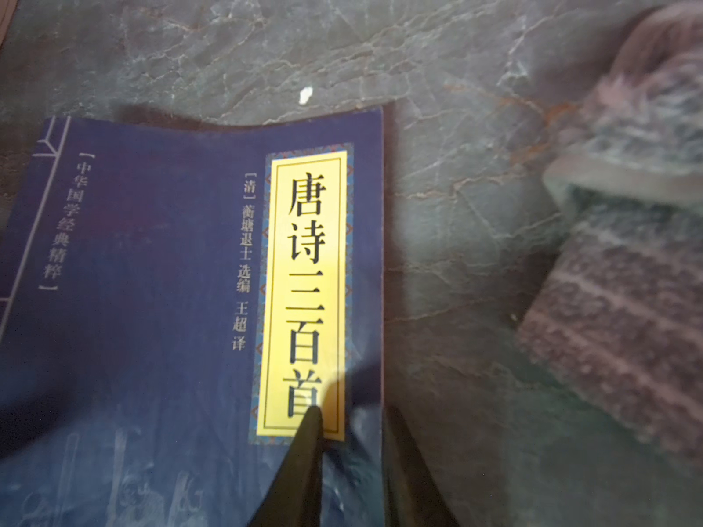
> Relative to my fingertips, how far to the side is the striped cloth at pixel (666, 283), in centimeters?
right by 6.8 centimeters
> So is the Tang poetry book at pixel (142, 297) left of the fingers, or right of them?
left
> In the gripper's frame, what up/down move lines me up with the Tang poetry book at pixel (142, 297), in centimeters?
up by 2.4 centimeters
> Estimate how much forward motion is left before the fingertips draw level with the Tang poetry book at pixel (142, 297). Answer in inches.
about 1.4 inches
